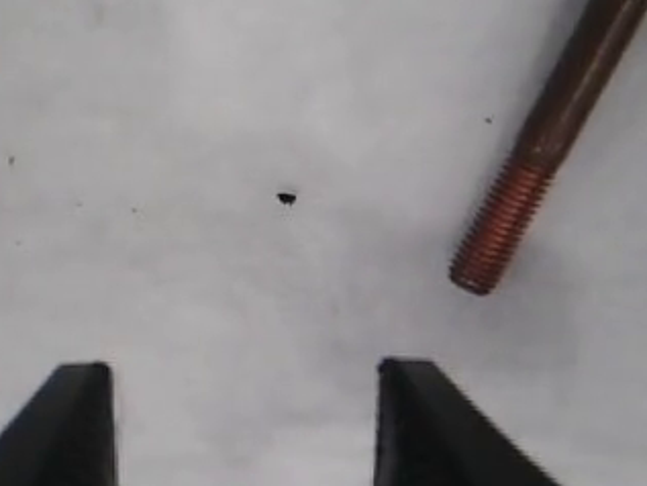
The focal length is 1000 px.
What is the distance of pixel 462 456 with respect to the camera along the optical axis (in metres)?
0.095

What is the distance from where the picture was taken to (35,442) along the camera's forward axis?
94 millimetres

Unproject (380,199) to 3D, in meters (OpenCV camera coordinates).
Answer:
(0.012, -0.009, 0.207)

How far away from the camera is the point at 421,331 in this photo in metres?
0.210

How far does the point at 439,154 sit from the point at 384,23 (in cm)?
2.9

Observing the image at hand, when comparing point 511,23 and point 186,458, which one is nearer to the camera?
point 511,23

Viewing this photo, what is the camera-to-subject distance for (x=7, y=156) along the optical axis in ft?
0.715

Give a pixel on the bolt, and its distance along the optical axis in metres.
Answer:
(572, 105), 0.188 metres

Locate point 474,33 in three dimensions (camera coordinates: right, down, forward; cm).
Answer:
(3.0, -4.2, 20.1)

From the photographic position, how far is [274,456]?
0.217m

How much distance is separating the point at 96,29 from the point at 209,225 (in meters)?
0.049

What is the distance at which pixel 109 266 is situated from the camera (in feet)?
0.714

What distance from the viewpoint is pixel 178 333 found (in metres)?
0.217

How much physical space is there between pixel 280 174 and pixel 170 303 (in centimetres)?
3.7

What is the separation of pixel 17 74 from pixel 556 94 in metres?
0.114

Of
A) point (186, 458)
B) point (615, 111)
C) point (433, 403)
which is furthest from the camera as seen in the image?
point (186, 458)

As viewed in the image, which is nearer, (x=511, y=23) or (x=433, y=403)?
(x=433, y=403)

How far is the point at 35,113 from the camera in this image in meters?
0.216
